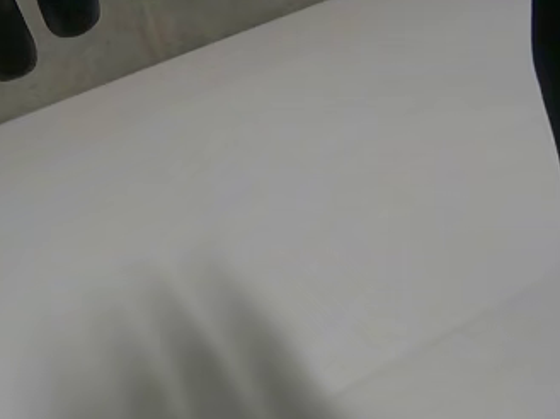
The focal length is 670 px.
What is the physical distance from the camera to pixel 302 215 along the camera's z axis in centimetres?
33.4

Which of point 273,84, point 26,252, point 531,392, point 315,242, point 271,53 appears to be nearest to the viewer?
point 531,392

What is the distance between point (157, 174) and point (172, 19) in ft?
1.08

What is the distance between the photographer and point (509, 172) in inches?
12.55

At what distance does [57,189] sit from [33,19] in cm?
27.2

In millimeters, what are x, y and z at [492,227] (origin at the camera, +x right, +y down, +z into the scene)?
(90, 8, 284)

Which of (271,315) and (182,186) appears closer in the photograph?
(271,315)

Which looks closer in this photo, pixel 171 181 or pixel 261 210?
pixel 261 210

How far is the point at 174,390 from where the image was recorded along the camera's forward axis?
0.801 ft

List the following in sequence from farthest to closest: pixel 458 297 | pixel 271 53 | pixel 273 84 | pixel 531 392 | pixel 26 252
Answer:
pixel 271 53, pixel 273 84, pixel 26 252, pixel 458 297, pixel 531 392

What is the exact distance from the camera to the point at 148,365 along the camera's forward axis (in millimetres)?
261

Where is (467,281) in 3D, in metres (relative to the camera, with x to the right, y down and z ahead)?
(0.072, 0.028, 0.258)

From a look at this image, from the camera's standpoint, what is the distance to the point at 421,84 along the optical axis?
0.45 meters

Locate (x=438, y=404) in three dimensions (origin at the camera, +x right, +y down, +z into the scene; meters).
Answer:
(0.050, 0.061, 0.209)

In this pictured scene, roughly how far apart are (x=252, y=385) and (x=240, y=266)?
7.9 cm

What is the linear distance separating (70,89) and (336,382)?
1.775ft

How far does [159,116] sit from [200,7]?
223 mm

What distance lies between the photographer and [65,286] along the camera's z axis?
331 millimetres

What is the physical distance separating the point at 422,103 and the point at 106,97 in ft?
1.10

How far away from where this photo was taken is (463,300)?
9.79 inches

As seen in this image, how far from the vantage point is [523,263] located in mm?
259

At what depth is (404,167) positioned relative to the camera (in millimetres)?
351

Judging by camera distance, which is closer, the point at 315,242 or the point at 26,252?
the point at 315,242
